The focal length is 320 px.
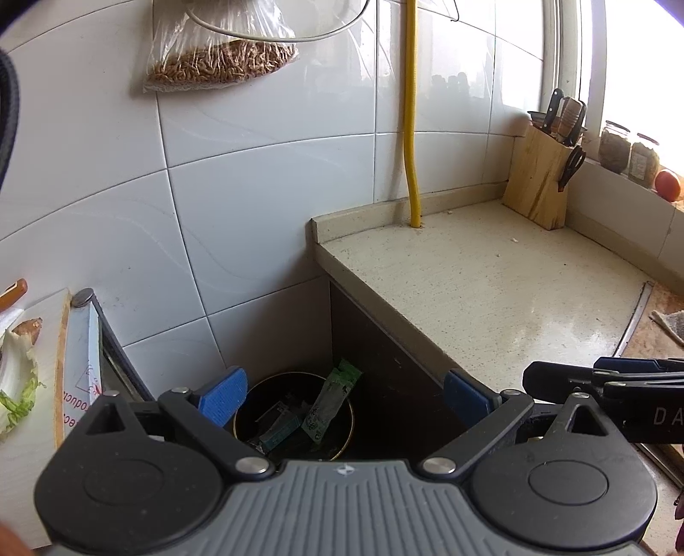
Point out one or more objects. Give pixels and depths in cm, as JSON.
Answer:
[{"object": "bin", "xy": [294, 415], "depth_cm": 65.1}]

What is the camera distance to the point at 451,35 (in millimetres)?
426

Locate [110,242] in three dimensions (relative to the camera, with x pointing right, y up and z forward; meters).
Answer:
(-0.318, 0.073, 0.352)

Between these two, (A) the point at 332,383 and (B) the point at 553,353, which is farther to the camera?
(A) the point at 332,383

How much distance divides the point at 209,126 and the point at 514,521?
17.82 inches

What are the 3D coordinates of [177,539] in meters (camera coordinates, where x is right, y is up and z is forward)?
(-0.027, -0.040, 0.036)

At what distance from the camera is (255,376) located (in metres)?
0.62

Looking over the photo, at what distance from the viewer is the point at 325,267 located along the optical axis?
527 millimetres

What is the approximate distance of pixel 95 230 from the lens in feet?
1.08

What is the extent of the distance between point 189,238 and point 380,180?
33.1 cm

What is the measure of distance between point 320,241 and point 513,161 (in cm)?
57.1

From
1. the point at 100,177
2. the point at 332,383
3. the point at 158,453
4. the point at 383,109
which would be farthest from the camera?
the point at 332,383

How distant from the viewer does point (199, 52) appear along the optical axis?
0.854 feet

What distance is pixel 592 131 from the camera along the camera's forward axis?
1.782 ft

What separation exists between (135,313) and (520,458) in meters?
0.51

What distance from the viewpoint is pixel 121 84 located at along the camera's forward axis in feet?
0.82

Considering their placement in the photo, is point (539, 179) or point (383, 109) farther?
point (539, 179)

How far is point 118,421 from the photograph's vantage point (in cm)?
7.1
